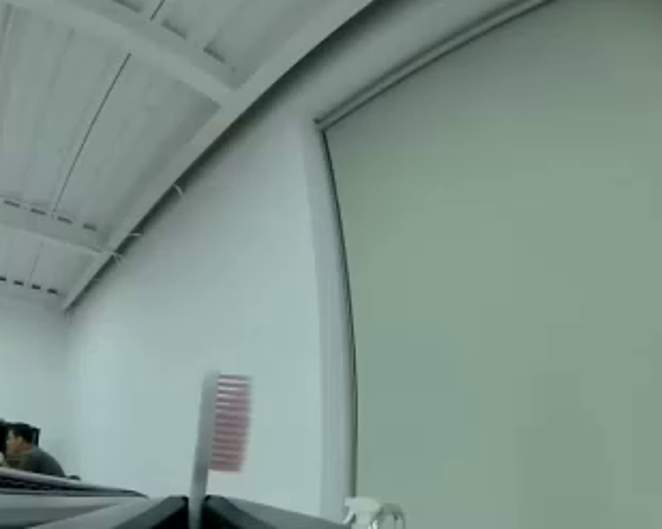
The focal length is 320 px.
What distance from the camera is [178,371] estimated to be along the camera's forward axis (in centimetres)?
143.8

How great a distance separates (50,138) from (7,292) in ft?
9.539

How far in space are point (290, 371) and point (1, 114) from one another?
7.820 feet

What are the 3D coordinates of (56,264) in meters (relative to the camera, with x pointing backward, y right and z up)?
(-2.920, -3.120, 0.179)

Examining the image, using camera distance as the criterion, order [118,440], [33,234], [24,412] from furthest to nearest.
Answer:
[24,412] > [33,234] > [118,440]

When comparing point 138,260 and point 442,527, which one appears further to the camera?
point 138,260

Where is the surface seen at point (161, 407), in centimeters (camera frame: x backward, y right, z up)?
(-141.0, -85.5, -74.2)

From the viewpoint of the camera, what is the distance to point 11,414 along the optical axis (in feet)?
7.353

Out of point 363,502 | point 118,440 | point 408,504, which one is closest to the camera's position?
point 363,502

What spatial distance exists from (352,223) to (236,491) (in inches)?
43.72

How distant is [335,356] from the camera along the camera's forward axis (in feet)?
3.450

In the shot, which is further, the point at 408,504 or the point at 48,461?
the point at 48,461

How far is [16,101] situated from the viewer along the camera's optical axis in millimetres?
1356

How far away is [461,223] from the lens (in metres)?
1.093

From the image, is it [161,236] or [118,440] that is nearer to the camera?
[118,440]

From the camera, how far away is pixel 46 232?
2.185 meters

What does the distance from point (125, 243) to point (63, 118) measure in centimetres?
147.7

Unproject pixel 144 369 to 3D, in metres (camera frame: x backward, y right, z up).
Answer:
(-1.681, -1.121, -0.623)

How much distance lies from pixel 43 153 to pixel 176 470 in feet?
7.713

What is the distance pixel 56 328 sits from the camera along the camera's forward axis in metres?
3.158

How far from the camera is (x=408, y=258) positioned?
1155 millimetres

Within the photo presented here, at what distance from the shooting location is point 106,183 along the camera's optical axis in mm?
2150

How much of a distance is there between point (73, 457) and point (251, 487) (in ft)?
9.070
